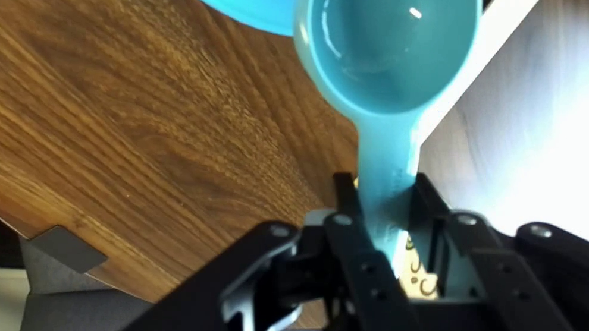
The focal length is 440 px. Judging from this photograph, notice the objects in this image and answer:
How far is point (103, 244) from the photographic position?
0.333 metres

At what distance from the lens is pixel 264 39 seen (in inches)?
10.16

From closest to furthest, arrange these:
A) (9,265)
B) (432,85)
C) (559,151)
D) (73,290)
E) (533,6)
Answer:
(432,85)
(533,6)
(559,151)
(73,290)
(9,265)

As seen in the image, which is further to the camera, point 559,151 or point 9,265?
point 9,265

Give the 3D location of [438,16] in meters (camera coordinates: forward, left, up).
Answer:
(0.143, -0.048, 0.050)

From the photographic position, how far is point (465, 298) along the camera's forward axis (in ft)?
0.341

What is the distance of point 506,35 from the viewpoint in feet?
0.936

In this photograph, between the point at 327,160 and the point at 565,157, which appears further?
the point at 565,157

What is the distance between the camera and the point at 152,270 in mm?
366

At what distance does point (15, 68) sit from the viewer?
0.234 m

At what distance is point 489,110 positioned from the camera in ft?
1.128

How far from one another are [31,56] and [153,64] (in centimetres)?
6.1

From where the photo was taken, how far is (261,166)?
12.65 inches

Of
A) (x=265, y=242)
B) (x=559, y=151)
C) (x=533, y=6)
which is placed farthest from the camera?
(x=559, y=151)

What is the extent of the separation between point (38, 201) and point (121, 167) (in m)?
0.060

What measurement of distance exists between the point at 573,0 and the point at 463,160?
143 millimetres

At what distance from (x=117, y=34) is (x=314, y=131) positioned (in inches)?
5.58

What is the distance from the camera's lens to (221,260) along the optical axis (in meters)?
0.108

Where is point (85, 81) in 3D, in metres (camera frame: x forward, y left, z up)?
(0.248, 0.118, 0.048)

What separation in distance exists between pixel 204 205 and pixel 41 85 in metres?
0.137

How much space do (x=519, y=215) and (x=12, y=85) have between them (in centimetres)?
45.8

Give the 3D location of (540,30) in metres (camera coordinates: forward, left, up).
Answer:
(0.304, -0.173, 0.095)

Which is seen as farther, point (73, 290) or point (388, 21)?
point (73, 290)
